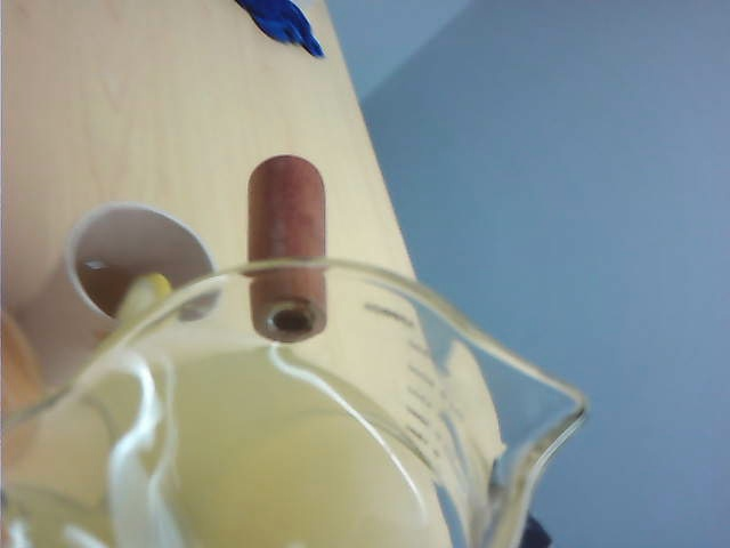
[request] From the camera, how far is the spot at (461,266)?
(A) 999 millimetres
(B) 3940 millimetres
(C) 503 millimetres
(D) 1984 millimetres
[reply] (D) 1984 millimetres
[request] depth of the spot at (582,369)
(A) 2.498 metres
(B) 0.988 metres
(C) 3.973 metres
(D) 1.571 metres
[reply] (D) 1.571 metres
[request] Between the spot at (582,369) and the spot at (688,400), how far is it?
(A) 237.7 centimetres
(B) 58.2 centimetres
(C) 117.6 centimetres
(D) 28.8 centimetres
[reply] (D) 28.8 centimetres
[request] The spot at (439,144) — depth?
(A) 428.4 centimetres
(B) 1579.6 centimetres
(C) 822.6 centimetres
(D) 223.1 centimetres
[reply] (D) 223.1 centimetres
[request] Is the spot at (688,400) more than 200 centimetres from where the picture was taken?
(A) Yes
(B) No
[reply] (B) No
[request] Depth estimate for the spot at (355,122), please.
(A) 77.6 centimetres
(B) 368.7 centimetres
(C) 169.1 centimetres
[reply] (A) 77.6 centimetres
